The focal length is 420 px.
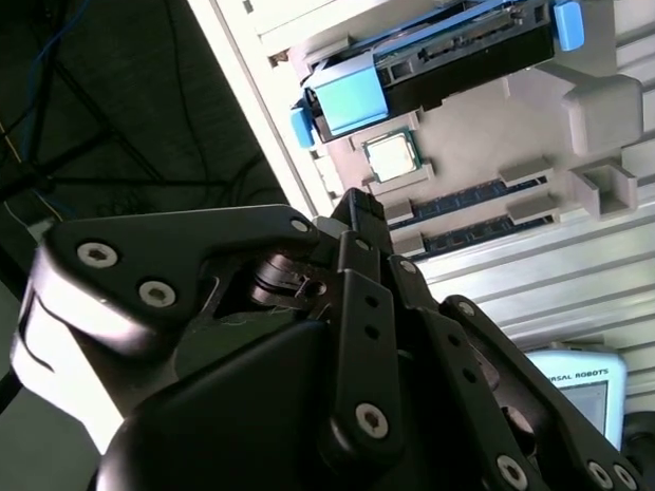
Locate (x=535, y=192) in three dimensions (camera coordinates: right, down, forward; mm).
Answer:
(173, -44, 346)

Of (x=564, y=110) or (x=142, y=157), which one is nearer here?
(x=564, y=110)

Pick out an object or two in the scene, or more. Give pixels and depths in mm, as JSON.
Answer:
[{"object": "pendant", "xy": [580, 388], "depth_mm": 427}]

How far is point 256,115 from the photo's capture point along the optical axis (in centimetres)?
33.5

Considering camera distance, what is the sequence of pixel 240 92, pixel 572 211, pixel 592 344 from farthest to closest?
pixel 592 344 → pixel 572 211 → pixel 240 92

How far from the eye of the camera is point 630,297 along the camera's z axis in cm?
40.7

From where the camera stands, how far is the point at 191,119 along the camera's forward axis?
46.23 inches

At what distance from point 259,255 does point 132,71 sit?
1.22 metres

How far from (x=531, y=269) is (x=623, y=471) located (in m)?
0.34

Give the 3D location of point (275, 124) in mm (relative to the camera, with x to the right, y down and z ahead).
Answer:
(-43, -100, 343)

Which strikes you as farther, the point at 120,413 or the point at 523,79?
the point at 523,79

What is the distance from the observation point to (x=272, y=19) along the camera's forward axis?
0.982ft

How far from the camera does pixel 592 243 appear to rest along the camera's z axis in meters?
0.38

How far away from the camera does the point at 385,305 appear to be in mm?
97

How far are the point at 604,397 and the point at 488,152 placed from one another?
301mm

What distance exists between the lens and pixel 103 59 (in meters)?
1.10

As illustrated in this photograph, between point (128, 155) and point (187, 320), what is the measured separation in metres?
1.32

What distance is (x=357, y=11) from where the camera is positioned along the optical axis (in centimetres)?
29.3
